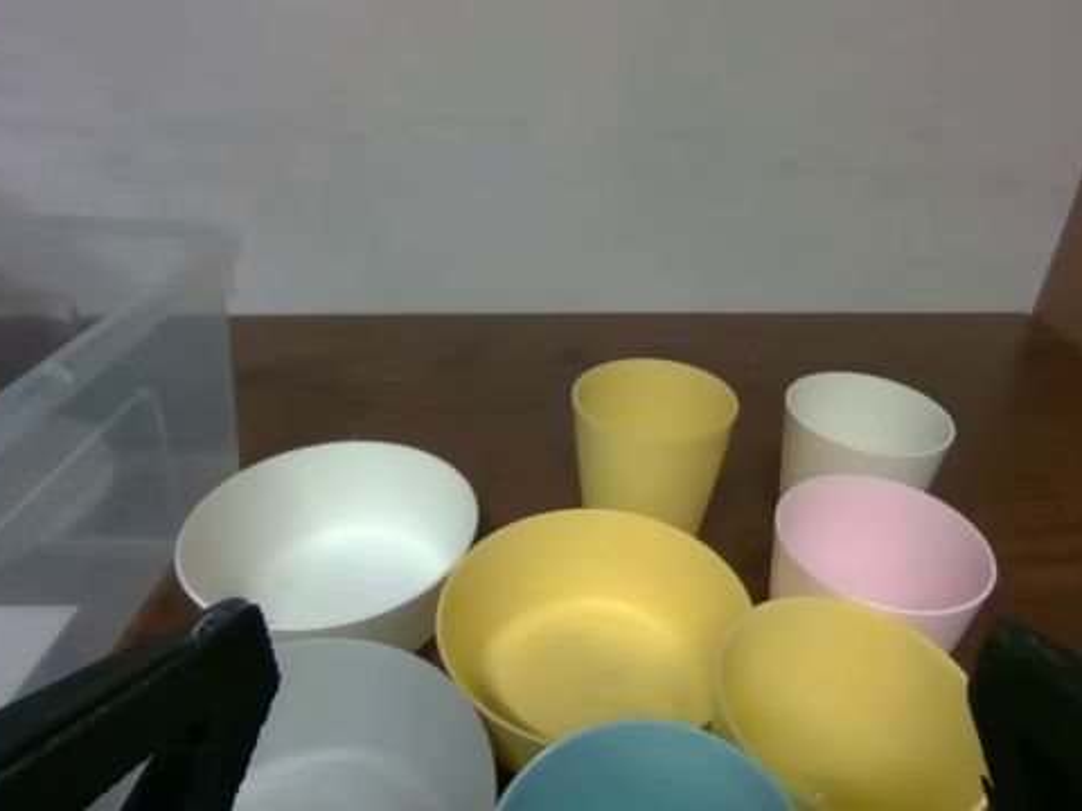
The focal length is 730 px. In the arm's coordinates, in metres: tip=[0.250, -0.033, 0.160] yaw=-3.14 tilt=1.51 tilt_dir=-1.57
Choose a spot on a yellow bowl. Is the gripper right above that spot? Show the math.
Yellow bowl: pixel (589, 607)
Spot straight below the gripper: below the picture
Gap right in the picture: about -0.008 m
Gap up in the picture: about 0.183 m
Picture right, in the arm's axes = (cos(yaw), sin(yaw)) = (cos(-3.14), sin(-3.14)) = (-1.000, -0.002)
Picture up, in the arm's axes = (-sin(yaw), cos(yaw)) = (0.002, -1.000)
Move = gap right * picture right + gap up * picture up = -0.008 * (-1.000, -0.002) + 0.183 * (0.002, -1.000) = (0.008, -0.183) m
Target = tip + move = (0.250, -0.033) + (0.008, -0.183) = (0.258, -0.216) m
Distance to move = sqrt(0.008^2 + (-0.183)^2) = 0.183 m
Lined up (within 0.02 m)? 0.183 >= 0.02, so no
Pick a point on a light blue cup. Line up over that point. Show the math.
Light blue cup: pixel (634, 764)
Spot straight below the gripper: below the picture
Gap right in the picture: about 0.008 m
Gap up in the picture: about 0.059 m
Picture right, in the arm's axes = (cos(yaw), sin(yaw)) = (cos(-3.14), sin(-3.14)) = (-1.000, -0.002)
Picture up, in the arm's axes = (-sin(yaw), cos(yaw)) = (0.002, -1.000)
Move = gap right * picture right + gap up * picture up = 0.008 * (-1.000, -0.002) + 0.059 * (0.002, -1.000) = (-0.008, -0.059) m
Target = tip + move = (0.250, -0.033) + (-0.008, -0.059) = (0.242, -0.092) m
Distance to move = sqrt((-0.008)^2 + (-0.059)^2) = 0.060 m
Lined up to begin with (within 0.02 m)? 0.060 >= 0.02, so no
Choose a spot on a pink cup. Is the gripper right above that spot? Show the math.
Pink cup: pixel (880, 548)
Spot straight below the gripper: below the picture
Gap right in the picture: about 0.114 m
Gap up in the picture: about 0.176 m
Picture right, in the arm's axes = (cos(yaw), sin(yaw)) = (cos(-3.14), sin(-3.14)) = (-1.000, -0.002)
Picture up, in the arm's axes = (-sin(yaw), cos(yaw)) = (0.002, -1.000)
Move = gap right * picture right + gap up * picture up = 0.114 * (-1.000, -0.002) + 0.176 * (0.002, -1.000) = (-0.114, -0.176) m
Target = tip + move = (0.250, -0.033) + (-0.114, -0.176) = (0.136, -0.209) m
Distance to move = sqrt((-0.114)^2 + (-0.176)^2) = 0.210 m
Lined up (within 0.02 m)? 0.210 >= 0.02, so no
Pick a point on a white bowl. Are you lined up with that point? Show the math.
White bowl: pixel (330, 537)
Spot straight below the gripper: below the picture
Gap right in the picture: about -0.136 m
Gap up in the picture: about 0.215 m
Picture right, in the arm's axes = (cos(yaw), sin(yaw)) = (cos(-3.14), sin(-3.14)) = (-1.000, -0.002)
Picture up, in the arm's axes = (-sin(yaw), cos(yaw)) = (0.002, -1.000)
Move = gap right * picture right + gap up * picture up = -0.136 * (-1.000, -0.002) + 0.215 * (0.002, -1.000) = (0.136, -0.215) m
Target = tip + move = (0.250, -0.033) + (0.136, -0.215) = (0.386, -0.248) m
Distance to move = sqrt(0.136^2 + (-0.215)^2) = 0.254 m
Lined up (within 0.02 m)? 0.254 >= 0.02, so no
